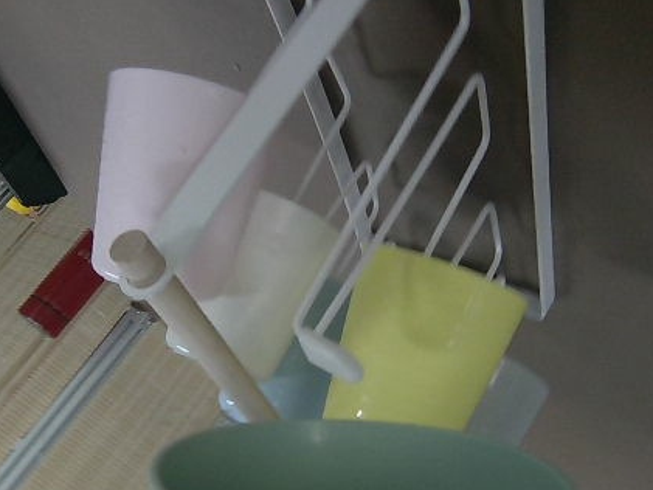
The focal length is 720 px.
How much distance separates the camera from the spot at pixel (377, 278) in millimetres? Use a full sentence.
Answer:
The estimated depth of the spot at pixel (377, 278) from the camera is 289 millimetres.
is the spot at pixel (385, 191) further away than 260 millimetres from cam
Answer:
yes
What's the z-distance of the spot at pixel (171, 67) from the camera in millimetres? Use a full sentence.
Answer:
From the viewpoint of this photo, the spot at pixel (171, 67) is 476 millimetres away.
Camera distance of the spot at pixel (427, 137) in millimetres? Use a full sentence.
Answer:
Judging by eye, the spot at pixel (427, 137) is 357 millimetres from the camera.
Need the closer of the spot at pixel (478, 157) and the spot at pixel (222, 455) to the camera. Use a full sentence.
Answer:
Between the spot at pixel (478, 157) and the spot at pixel (222, 455), the lens is nearest to the spot at pixel (222, 455).
